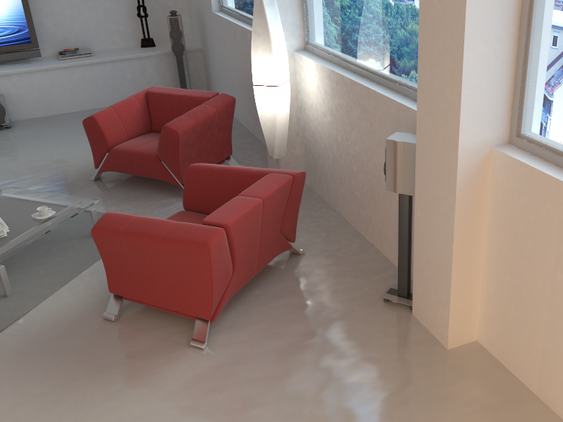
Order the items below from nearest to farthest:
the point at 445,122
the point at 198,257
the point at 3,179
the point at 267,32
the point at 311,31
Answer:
the point at 445,122, the point at 198,257, the point at 267,32, the point at 311,31, the point at 3,179

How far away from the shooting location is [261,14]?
16.3ft

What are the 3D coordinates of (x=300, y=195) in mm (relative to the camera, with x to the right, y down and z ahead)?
(131, -110, 4431)

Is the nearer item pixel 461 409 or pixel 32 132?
pixel 461 409

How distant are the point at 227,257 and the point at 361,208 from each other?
148 cm

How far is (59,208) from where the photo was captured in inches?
202

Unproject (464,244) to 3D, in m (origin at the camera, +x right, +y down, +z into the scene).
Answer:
(0.98, 0.18, 3.37)

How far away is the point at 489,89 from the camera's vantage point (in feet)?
9.98

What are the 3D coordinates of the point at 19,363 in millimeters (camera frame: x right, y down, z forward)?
(-1549, 903, 3849)

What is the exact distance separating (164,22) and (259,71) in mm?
4710

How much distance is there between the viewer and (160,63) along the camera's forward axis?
8913mm

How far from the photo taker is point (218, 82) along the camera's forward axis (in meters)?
8.52

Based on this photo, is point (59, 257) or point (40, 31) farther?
point (40, 31)

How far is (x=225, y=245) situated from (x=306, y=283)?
899 millimetres

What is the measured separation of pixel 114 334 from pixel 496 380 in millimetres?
2300

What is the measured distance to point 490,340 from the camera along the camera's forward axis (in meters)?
3.55

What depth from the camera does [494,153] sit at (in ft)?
10.4

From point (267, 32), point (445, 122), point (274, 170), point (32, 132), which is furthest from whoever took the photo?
point (32, 132)

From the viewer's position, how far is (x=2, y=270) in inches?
176

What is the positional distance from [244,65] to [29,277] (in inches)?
138

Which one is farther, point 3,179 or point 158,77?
point 158,77

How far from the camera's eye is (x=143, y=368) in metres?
3.71

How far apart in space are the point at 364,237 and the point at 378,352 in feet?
4.65
